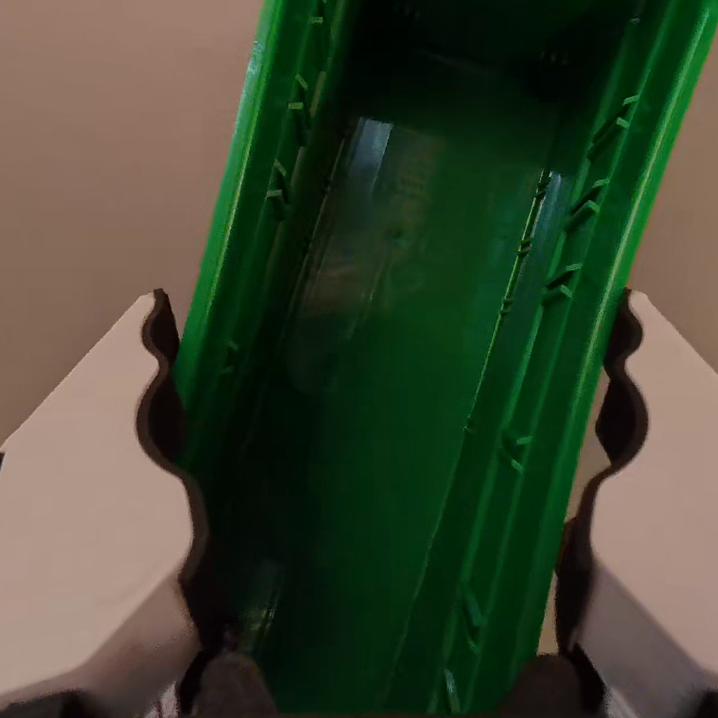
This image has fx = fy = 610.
The extra depth of the spot at pixel 689,191 over the spot at pixel 244,530 is 4.8 centimetres.
Straight-line distance, the spot at pixel 32,310 to the spot at pixel 689,191: 29.4 centimetres.
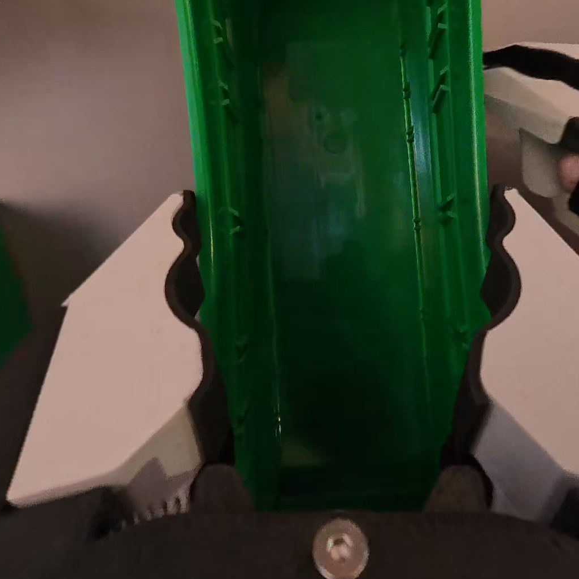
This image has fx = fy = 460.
The extra depth of the spot at pixel 96,219 over the spot at pixel 362,378 is 4.2 centimetres.
Straight-line distance, the spot at pixel 405,195 to the spot at pixel 362,378: 8.9 centimetres.
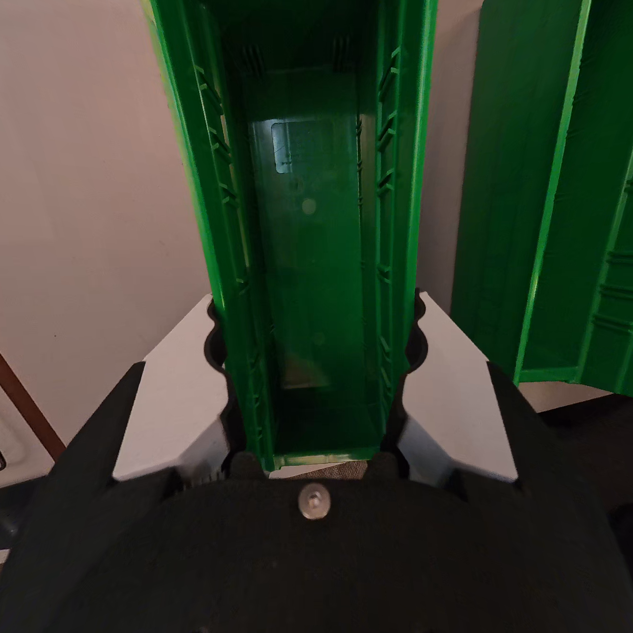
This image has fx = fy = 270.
The extra depth of the spot at pixel 95,239 over the spot at pixel 348,96 is 5.7 centimetres.
Straight-line distance, the spot at pixel 95,239 to the spot at pixel 392,628: 30.2 centimetres.
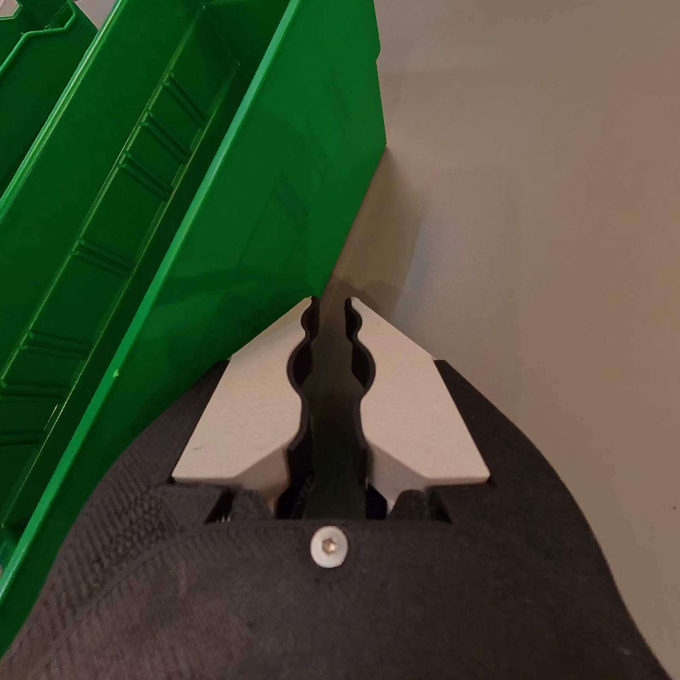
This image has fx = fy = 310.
The extra depth of the spot at pixel 436,16 over the spot at pixel 147,501 is 14.0 centimetres.
Straight-line distance, the spot at pixel 567,371 to the spot at pixel 381,327: 8.4 centimetres.
